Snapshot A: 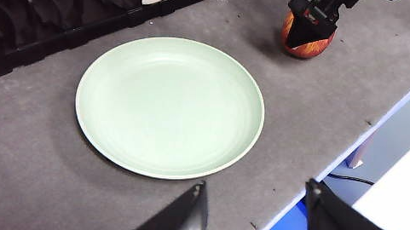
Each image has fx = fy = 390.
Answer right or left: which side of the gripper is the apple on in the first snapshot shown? Right.
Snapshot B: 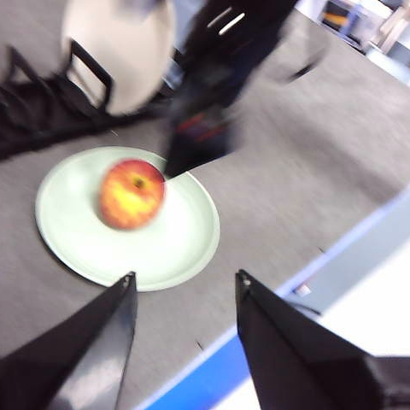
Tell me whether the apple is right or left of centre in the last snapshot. Left.
